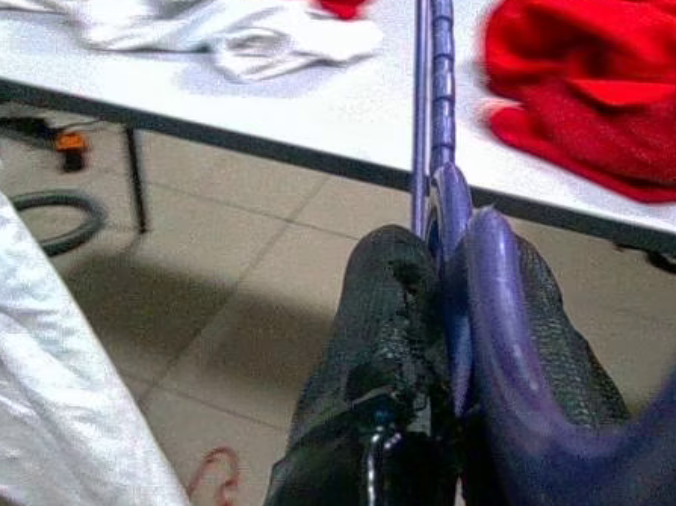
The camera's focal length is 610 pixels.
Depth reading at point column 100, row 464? Somewhere near 479 mm.
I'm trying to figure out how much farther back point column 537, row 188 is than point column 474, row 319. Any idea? 292 mm, approximately.
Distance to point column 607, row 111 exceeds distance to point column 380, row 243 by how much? Just about 277 mm.
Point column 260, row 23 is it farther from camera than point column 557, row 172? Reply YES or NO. YES.
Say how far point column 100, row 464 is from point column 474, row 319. 477 mm or so.
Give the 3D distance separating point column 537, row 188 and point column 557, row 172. About 24 mm.
